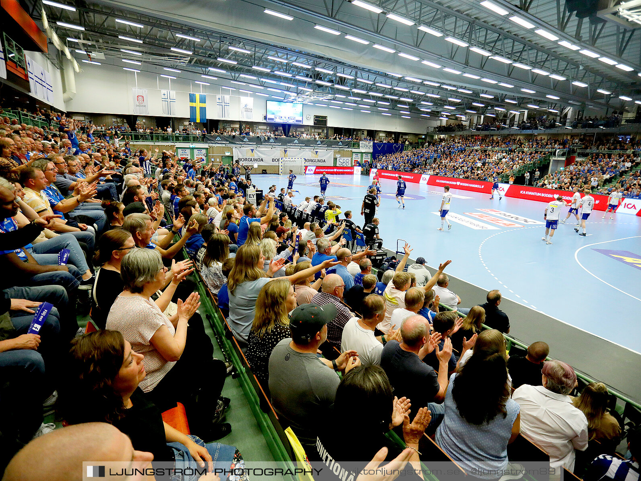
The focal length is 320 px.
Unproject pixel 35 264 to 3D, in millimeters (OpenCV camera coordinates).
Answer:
(-2372, 198, 2715)

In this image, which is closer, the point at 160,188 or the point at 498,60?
the point at 160,188

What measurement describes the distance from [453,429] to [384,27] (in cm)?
1574

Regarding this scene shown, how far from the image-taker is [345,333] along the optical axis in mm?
2877

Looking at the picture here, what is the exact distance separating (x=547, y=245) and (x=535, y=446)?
36.4 ft

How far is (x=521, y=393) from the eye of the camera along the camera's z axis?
2.49 m

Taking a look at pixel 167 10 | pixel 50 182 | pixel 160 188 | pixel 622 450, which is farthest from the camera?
pixel 167 10

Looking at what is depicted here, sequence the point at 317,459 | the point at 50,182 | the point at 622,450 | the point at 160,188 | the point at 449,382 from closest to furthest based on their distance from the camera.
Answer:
the point at 317,459, the point at 449,382, the point at 622,450, the point at 50,182, the point at 160,188

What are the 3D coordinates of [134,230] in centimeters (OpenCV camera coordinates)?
(-171, -9, 300)

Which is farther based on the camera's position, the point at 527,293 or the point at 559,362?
the point at 527,293

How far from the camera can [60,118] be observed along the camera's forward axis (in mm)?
16504

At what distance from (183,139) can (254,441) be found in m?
32.3

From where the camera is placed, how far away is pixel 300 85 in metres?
30.8

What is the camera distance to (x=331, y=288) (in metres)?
3.63

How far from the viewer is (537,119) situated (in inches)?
1372

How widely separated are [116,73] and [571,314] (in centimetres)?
3451

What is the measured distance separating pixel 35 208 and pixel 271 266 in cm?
249

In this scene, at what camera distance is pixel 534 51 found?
16963mm

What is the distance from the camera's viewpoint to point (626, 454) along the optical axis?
2938 mm

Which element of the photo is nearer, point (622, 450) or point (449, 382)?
point (449, 382)

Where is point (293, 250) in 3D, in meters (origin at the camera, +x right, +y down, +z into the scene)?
(-0.53, 0.19, 6.43)

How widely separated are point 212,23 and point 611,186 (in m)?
26.3

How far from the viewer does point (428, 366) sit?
2360mm
